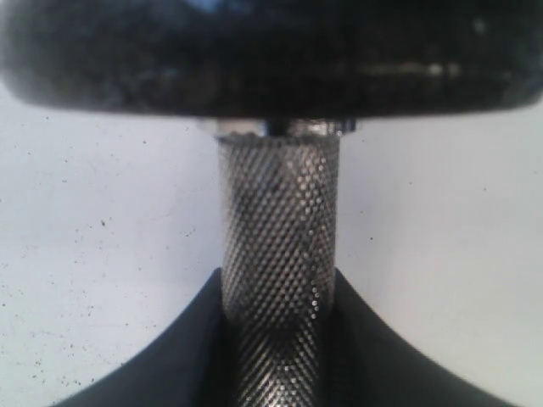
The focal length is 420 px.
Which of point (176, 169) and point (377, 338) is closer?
point (377, 338)

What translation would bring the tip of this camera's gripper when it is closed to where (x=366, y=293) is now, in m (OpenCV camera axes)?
(0.039, 0.015, 0.059)

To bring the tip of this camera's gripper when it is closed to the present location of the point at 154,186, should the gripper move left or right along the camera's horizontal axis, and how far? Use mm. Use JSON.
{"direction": "left", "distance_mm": 49}

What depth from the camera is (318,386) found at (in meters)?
0.089

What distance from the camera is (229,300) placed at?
0.091 meters

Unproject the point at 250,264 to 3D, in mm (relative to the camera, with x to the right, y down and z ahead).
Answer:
(-4, 16, 84)

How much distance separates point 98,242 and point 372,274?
114 mm

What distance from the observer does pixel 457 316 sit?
18.1cm

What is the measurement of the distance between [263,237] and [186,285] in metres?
0.100

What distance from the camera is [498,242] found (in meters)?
0.184

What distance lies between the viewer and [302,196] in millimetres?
81

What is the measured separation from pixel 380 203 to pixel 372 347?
11.1cm

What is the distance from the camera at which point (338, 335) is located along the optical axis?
0.085 metres

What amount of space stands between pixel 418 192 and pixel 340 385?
118 millimetres

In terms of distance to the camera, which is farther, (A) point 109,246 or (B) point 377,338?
(A) point 109,246

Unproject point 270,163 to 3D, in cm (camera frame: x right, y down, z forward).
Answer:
(0.0, -0.4, 7.9)

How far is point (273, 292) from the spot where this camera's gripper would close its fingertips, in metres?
0.038

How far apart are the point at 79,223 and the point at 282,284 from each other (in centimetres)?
11.8

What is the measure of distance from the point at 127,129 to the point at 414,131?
123mm

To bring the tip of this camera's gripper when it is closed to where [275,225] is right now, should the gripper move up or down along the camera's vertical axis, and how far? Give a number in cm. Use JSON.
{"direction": "up", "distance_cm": 2.4}

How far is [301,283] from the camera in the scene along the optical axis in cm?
8.4

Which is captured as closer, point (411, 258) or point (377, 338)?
point (377, 338)

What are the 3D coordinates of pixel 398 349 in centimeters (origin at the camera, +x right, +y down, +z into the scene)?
(2.3, 3.0, 7.6)

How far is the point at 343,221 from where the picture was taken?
0.586 ft

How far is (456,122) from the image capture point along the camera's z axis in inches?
7.32
